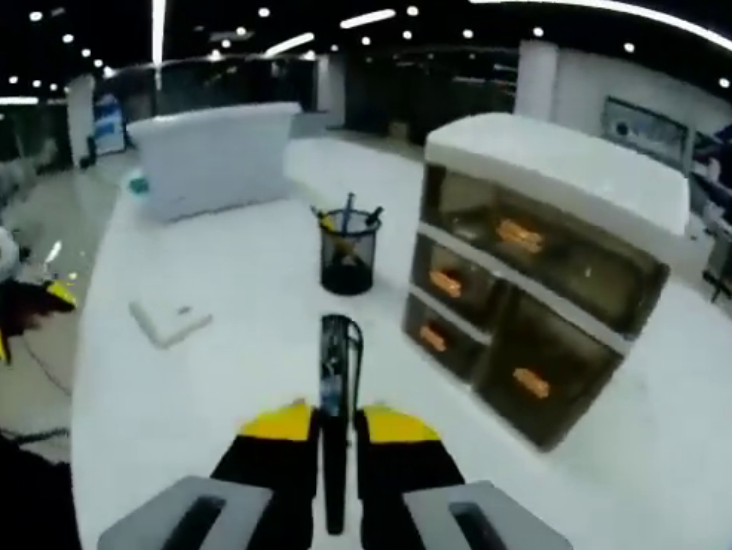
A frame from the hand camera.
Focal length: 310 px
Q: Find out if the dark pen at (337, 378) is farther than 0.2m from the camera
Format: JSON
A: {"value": false}
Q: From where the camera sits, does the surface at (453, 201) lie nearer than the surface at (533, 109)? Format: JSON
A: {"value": true}
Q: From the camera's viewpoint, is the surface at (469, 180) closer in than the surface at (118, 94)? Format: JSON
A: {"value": true}
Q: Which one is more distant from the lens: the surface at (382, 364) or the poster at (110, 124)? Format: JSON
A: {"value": "poster at (110, 124)"}
